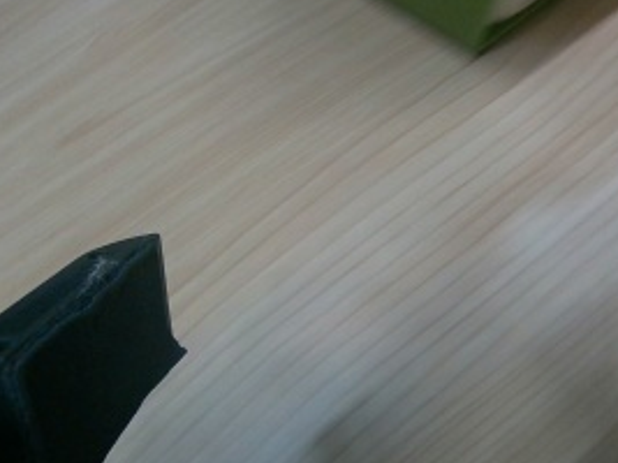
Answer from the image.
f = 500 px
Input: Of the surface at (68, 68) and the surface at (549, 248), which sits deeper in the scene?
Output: the surface at (68, 68)
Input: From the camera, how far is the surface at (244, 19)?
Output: approx. 9.0 in
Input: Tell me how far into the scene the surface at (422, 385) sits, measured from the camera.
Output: approx. 4.7 in
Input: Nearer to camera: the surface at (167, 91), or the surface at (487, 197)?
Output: the surface at (487, 197)
